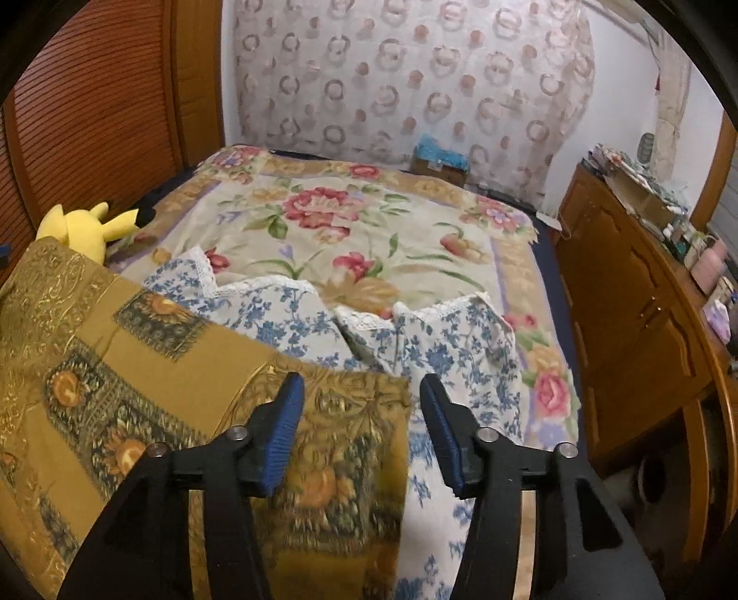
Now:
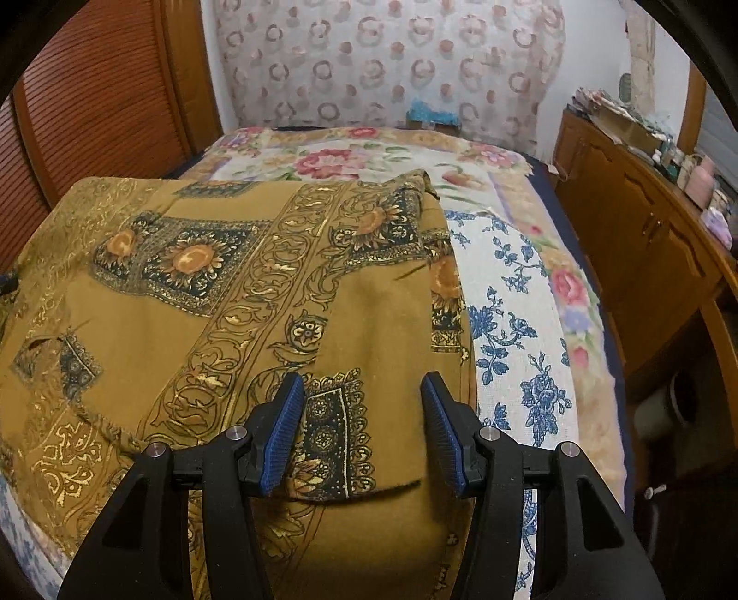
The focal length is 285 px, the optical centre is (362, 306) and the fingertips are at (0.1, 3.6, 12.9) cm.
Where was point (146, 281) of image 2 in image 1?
[98, 479]
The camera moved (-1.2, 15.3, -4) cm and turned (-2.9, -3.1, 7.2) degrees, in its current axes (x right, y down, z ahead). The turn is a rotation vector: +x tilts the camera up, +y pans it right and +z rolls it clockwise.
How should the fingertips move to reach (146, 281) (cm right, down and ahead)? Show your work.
Match in image 1: (98, 479)
Lens distortion: too large to triangulate
Depth by eye ≈ 16.6 cm
Right of the camera ≈ -15.9 cm
Down from the camera ≈ -1.8 cm
Offset = (right, down, depth) - fingertips = (-15.9, -1.8, 16.6) - (0.1, 3.6, 12.9) = (-16.0, -5.4, 3.7) cm
Between the fingers? no
